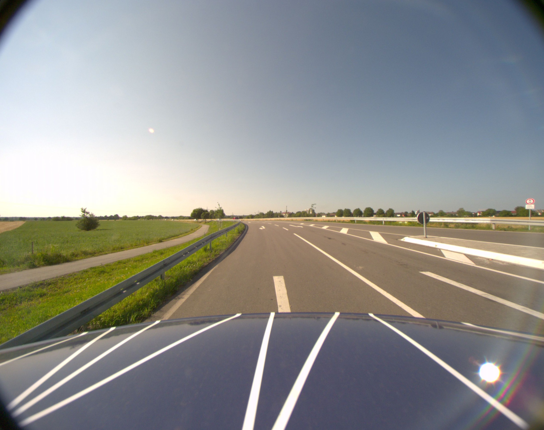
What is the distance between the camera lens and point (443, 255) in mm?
6810

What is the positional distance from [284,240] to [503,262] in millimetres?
8722

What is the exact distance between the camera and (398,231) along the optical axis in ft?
45.6

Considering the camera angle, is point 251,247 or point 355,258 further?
point 251,247

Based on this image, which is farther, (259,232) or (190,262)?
(259,232)

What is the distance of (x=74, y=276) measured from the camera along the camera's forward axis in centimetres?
796

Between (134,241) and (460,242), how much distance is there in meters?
26.0

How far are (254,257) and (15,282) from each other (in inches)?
365

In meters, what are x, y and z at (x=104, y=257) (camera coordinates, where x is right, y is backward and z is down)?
(-11.64, -13.20, 2.79)

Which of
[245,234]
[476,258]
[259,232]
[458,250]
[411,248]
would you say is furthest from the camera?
[259,232]

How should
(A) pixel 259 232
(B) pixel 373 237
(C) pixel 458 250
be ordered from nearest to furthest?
(C) pixel 458 250 → (B) pixel 373 237 → (A) pixel 259 232

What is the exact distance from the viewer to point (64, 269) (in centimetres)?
942

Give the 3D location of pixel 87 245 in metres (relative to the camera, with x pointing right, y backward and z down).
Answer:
(-17.90, -18.45, 2.73)

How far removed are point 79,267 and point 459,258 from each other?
54.4ft

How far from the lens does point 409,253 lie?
289 inches

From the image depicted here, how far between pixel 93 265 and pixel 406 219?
23.1 meters

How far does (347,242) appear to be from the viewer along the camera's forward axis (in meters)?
10.2

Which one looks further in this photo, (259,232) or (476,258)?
(259,232)

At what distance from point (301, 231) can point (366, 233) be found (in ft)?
16.4

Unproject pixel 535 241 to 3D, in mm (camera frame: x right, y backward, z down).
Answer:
(11853, -8643, 1094)

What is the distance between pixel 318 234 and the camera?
564 inches

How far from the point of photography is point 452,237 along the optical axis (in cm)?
1044

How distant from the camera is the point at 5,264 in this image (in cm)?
1003
